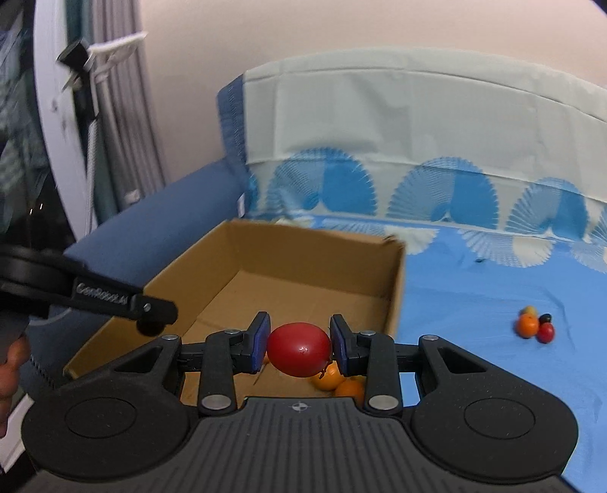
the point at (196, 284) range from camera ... 402 millimetres
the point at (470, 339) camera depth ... 346 millimetres
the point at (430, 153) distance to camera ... 552 millimetres
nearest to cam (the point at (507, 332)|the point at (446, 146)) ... The point at (507, 332)
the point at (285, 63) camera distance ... 582 millimetres
